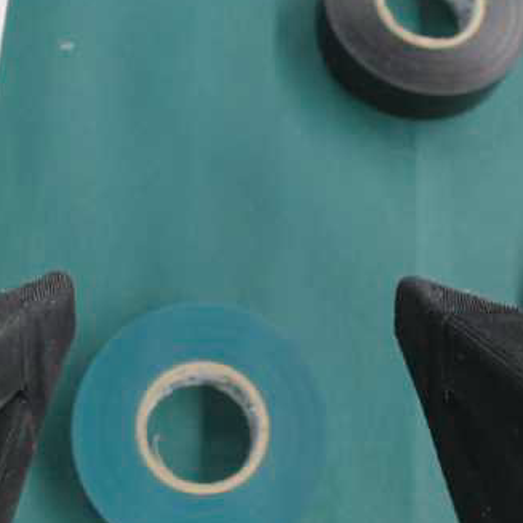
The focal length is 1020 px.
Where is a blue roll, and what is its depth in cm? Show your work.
Pixel: (183, 346)
Endpoints: (72, 432), (323, 432)
Apparent size = 323 - 72 = 251 px
Actual size: about 7.0 cm
Distance = focal length * actual size / apparent size = 1020 * 7.0 / 251 = 28.4 cm
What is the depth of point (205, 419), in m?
0.30
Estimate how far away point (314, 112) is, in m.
0.34
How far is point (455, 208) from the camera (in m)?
0.33
